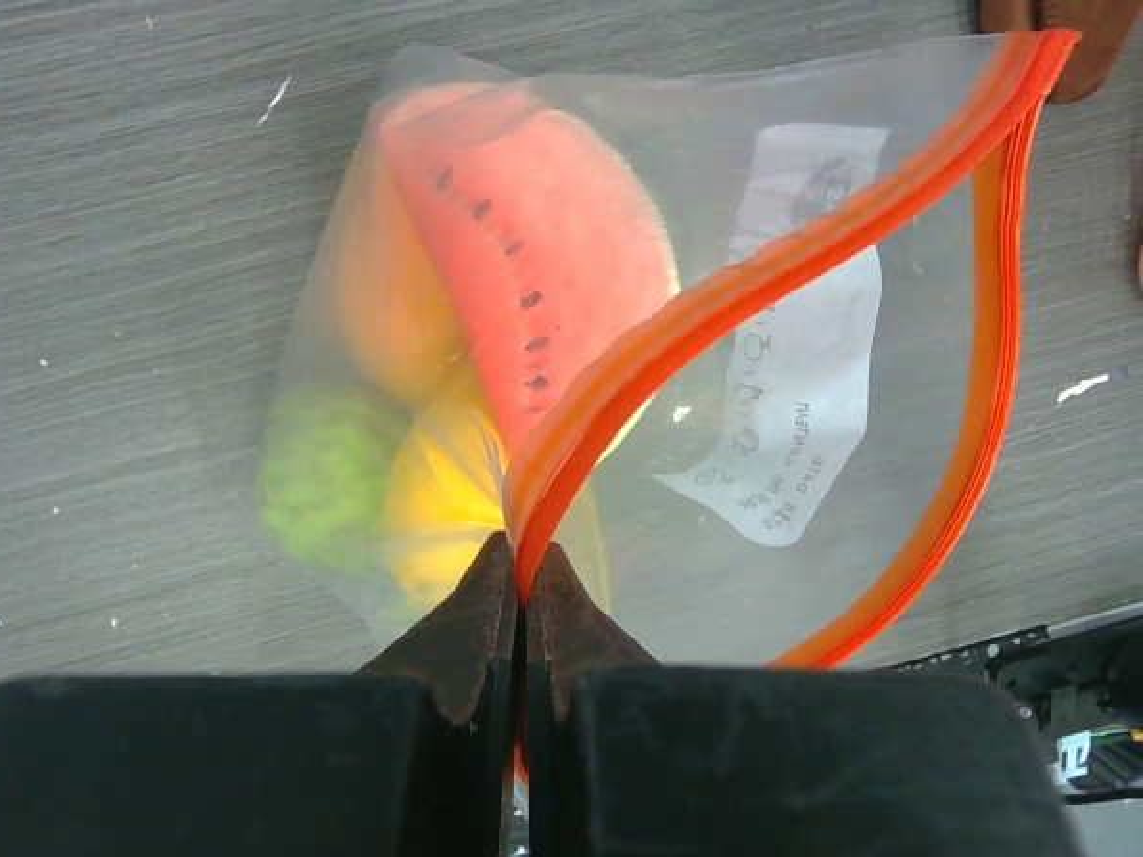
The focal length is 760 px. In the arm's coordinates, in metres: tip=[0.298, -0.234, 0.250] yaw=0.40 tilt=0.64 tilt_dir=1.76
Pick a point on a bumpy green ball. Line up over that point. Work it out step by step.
Bumpy green ball: pixel (330, 445)
Spot straight below the gripper: (454, 386)
Gap right in the picture ≈ -0.059 m
Gap up in the picture ≈ -0.034 m
Picture right, in the arm's axes = (cos(yaw), sin(yaw)) = (cos(0.40), sin(0.40)) = (0.921, 0.389)
Picture up, in the arm's axes = (-sin(yaw), cos(yaw)) = (-0.389, 0.921)
Move = gap right × picture right + gap up × picture up = -0.059 × (0.921, 0.389) + (-0.034) × (-0.389, 0.921) = (-0.041, -0.054) m
New position = tip + move = (0.298, -0.234) + (-0.041, -0.054) = (0.257, -0.288) m
Length of the move = √((-0.041)² + (-0.054)²) = 0.068 m
Lined up before moving (within 0.02 m)? 0.068 ≥ 0.02, so no
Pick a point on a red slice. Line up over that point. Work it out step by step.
Red slice: pixel (539, 229)
Spot straight below the gripper: (454, 386)
Gap right in the picture ≈ 0.038 m
Gap up in the picture ≈ 0.069 m
Picture right, in the arm's axes = (cos(yaw), sin(yaw)) = (cos(0.40), sin(0.40)) = (0.921, 0.389)
Picture up, in the arm's axes = (-sin(yaw), cos(yaw)) = (-0.389, 0.921)
Move = gap right × picture right + gap up × picture up = 0.038 × (0.921, 0.389) + 0.069 × (-0.389, 0.921) = (0.008, 0.078) m
New position = tip + move = (0.298, -0.234) + (0.008, 0.078) = (0.306, -0.156) m
Length of the move = √(0.008² + 0.078²) = 0.078 m
Lined up before moving (within 0.02 m)? 0.078 ≥ 0.02, so no
